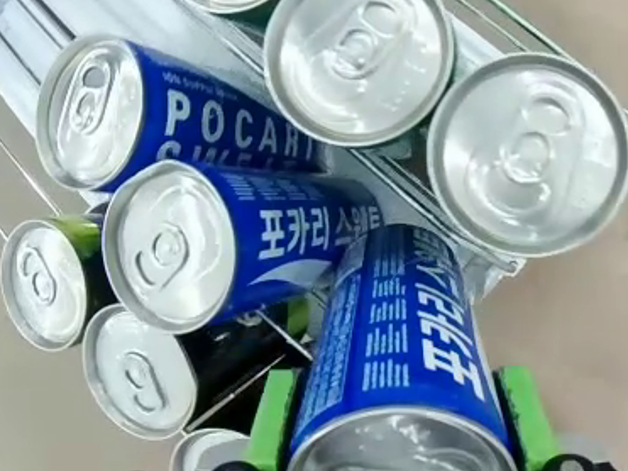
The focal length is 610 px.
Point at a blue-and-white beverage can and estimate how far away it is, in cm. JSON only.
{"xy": [205, 244], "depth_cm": 16.5}
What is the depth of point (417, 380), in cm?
11.5
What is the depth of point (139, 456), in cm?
35.6
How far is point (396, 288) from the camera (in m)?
0.156
